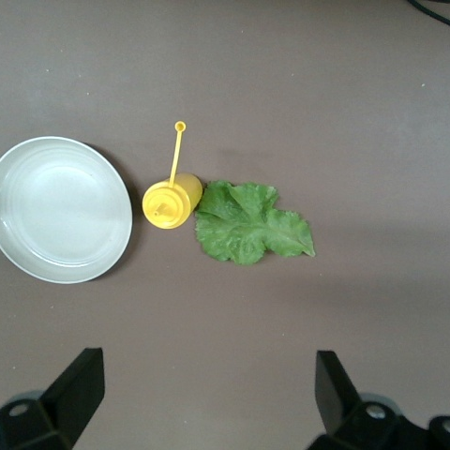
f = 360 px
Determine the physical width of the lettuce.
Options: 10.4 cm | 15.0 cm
10.4 cm
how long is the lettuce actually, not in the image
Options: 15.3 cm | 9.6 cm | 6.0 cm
15.3 cm
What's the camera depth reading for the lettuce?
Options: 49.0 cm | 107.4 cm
49.0 cm
